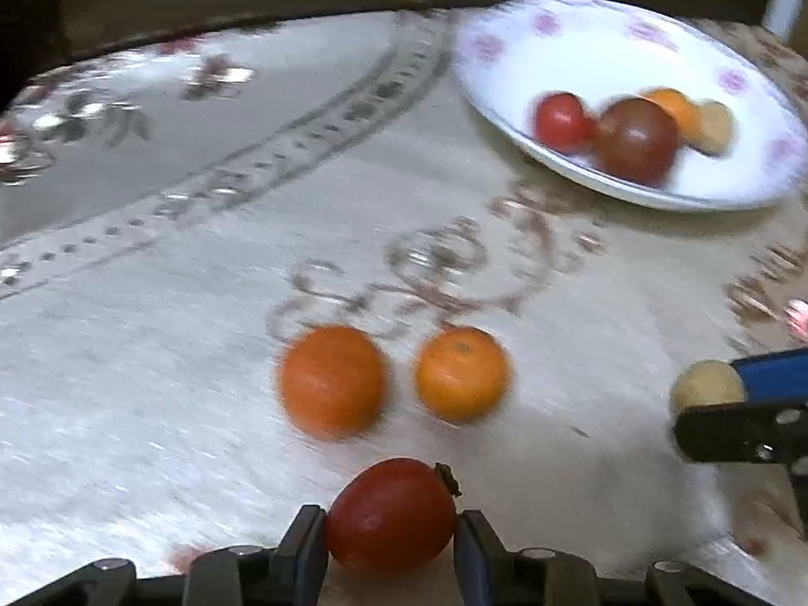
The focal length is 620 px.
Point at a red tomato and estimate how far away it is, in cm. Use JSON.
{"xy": [390, 516], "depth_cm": 14.0}
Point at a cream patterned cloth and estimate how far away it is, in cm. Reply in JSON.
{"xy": [97, 334], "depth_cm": 20.9}
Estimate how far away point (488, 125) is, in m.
0.28
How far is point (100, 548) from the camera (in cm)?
16.7
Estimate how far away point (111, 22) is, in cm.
29.6
